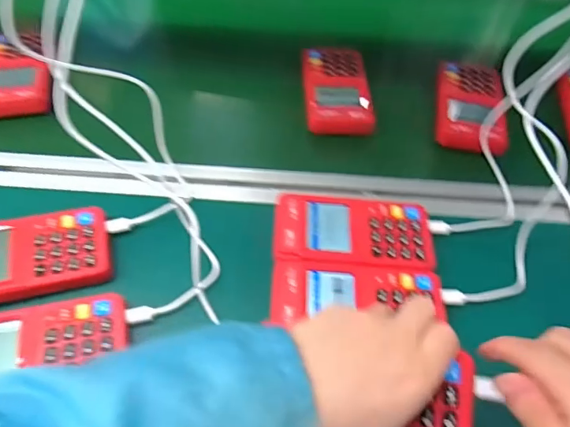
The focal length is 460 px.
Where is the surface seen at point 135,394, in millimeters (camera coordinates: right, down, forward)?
(-64, 78, 198)

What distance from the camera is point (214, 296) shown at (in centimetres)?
37.5

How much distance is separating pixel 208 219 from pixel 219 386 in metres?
0.233

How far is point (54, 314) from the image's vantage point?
1.130ft

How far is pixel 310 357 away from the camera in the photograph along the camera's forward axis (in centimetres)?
23.7

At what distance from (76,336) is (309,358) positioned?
0.643ft

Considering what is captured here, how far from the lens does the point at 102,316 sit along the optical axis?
346mm

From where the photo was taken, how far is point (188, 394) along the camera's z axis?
205 millimetres

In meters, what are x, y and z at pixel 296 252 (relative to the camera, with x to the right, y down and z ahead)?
(0.010, 0.033, 0.384)

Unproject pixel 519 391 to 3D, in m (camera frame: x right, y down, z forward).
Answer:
(0.126, 0.096, 0.246)

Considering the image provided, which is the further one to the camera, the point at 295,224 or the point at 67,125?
the point at 295,224

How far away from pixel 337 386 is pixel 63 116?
242 millimetres

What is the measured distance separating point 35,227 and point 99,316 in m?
0.104

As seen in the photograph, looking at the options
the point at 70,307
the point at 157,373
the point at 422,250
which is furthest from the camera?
the point at 422,250

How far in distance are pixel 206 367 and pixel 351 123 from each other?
34.3 cm

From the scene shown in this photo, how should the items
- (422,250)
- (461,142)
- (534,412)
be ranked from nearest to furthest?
1. (534,412)
2. (422,250)
3. (461,142)

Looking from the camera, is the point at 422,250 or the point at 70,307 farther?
the point at 422,250

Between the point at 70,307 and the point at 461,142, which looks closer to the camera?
the point at 70,307

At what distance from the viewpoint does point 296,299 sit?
0.358 metres

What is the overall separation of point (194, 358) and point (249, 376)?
0.027 metres

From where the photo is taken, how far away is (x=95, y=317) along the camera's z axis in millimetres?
345

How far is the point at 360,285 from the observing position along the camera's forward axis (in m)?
0.371

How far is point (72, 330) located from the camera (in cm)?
34.1
